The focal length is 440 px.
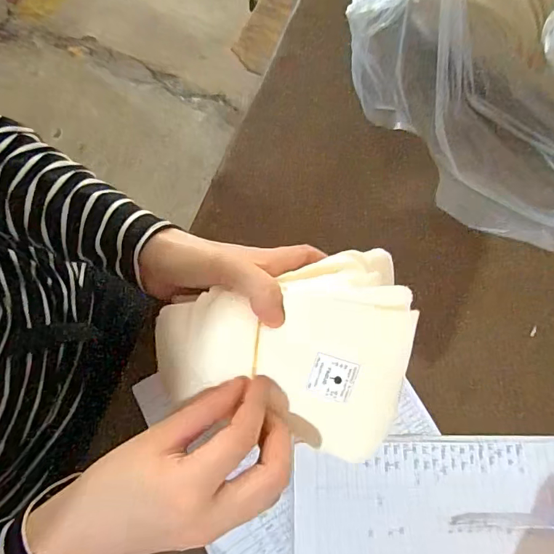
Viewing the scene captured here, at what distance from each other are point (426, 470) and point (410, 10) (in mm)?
417

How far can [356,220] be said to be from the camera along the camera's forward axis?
413 millimetres

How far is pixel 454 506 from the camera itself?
0.36 metres

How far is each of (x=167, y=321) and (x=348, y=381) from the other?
0.414 ft

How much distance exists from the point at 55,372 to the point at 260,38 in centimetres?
83.6

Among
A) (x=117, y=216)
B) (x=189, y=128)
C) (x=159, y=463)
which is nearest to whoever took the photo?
(x=159, y=463)

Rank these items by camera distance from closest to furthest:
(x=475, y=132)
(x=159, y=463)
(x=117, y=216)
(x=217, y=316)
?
(x=159, y=463), (x=217, y=316), (x=117, y=216), (x=475, y=132)

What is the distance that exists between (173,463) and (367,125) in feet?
1.05

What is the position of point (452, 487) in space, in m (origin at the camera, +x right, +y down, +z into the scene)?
(0.143, 0.171, 0.366)

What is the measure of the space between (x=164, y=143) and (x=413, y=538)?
115.3 cm

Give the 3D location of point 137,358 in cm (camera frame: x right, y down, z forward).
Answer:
(-12.0, 6.9, 38.7)

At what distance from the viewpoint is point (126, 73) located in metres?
1.18

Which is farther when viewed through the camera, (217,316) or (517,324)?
(517,324)

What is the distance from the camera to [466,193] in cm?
39.1

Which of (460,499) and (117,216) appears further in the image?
(460,499)

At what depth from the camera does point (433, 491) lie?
0.37 metres

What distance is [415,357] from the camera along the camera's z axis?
393 mm

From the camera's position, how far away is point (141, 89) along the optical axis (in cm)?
118.5

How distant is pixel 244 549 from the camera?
35.6cm

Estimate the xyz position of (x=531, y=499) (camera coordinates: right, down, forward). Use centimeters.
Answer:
(20.6, 17.9, 36.4)

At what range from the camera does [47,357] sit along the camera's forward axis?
15.06 inches

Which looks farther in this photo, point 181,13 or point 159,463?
point 181,13
